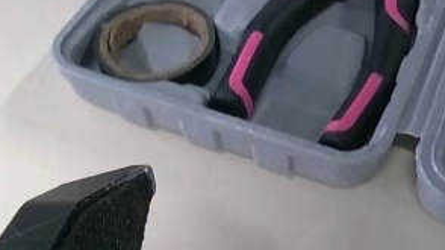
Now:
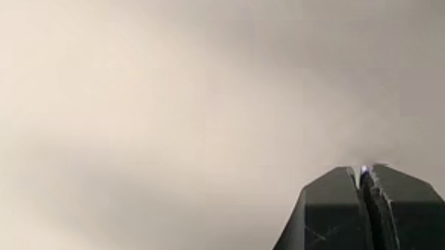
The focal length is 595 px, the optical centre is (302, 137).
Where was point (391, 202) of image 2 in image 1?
on the gripper
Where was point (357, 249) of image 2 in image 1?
on the gripper
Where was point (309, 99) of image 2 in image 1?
hidden
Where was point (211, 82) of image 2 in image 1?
out of view
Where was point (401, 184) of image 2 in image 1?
on the gripper
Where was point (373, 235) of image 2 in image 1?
on the gripper
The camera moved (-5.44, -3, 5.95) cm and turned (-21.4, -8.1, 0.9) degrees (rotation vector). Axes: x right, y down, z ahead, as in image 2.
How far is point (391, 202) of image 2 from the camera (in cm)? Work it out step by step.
Same point in image 1: it moves with the camera, so can't triangulate
Depth ≈ 7.6 cm
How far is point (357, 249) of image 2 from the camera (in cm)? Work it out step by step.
Same point in image 1: it moves with the camera, so can't triangulate
Depth ≈ 6.8 cm
